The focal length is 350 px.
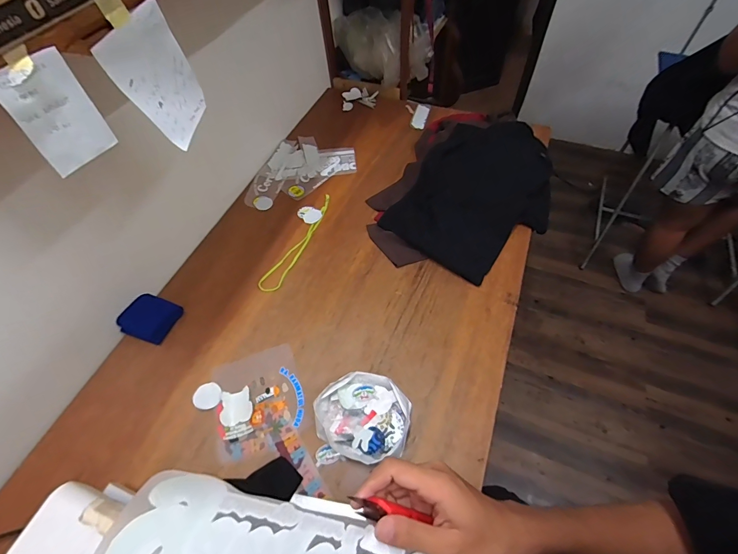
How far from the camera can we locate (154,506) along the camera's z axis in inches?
8.61

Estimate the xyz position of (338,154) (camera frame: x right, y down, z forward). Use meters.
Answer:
(-0.107, -0.432, 1.256)

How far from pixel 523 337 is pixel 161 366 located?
58.65 inches

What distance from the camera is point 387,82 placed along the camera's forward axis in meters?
1.362

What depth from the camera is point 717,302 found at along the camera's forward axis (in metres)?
1.771

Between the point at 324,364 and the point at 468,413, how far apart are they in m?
0.340

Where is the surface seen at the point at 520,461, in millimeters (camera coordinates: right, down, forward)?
(594, 726, 1394)

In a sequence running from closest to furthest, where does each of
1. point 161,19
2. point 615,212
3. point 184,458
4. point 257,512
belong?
point 257,512 < point 161,19 < point 184,458 < point 615,212

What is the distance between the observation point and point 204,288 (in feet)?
3.160

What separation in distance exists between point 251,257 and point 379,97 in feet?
2.808

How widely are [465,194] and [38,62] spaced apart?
0.916 meters

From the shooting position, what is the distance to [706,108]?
1.150m

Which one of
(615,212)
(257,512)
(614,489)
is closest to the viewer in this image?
(257,512)

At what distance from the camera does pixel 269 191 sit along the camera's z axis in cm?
117.1

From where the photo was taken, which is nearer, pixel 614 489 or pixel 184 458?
pixel 184 458

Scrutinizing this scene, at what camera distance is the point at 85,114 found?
401 mm

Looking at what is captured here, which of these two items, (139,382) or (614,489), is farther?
(614,489)

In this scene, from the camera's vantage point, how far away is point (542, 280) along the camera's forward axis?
186.6 centimetres

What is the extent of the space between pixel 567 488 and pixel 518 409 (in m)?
0.309

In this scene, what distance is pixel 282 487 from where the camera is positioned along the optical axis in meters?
0.683

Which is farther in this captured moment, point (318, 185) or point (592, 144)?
point (592, 144)

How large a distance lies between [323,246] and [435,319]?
14.92 inches

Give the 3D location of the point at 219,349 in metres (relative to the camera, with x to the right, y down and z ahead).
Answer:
(-0.364, 0.177, 0.863)
